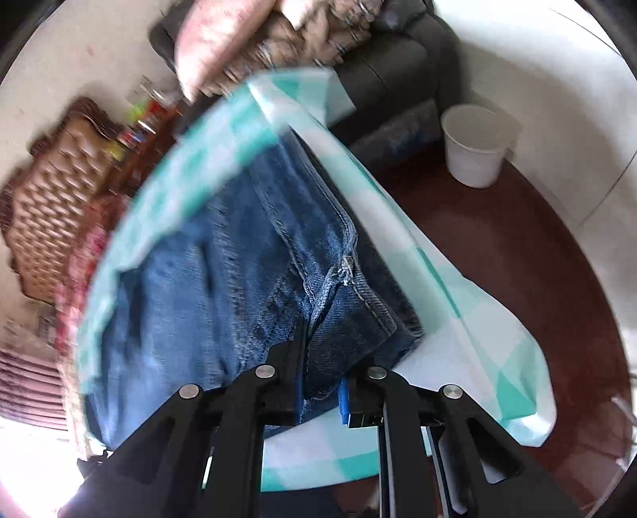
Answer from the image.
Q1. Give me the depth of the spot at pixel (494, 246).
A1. 670 millimeters

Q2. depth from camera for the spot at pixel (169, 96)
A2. 830 millimeters

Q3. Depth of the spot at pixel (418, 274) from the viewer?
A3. 155 millimeters

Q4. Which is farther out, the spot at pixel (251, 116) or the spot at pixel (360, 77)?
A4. The spot at pixel (360, 77)

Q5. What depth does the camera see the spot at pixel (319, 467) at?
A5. 138 millimeters

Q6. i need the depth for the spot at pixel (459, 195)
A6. 764 millimeters

